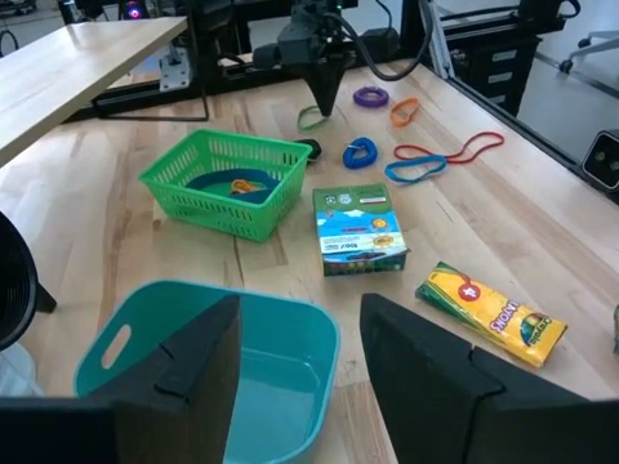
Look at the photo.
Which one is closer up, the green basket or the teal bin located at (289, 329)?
The nearer one is the teal bin.
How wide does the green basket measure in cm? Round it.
About 16 centimetres across.
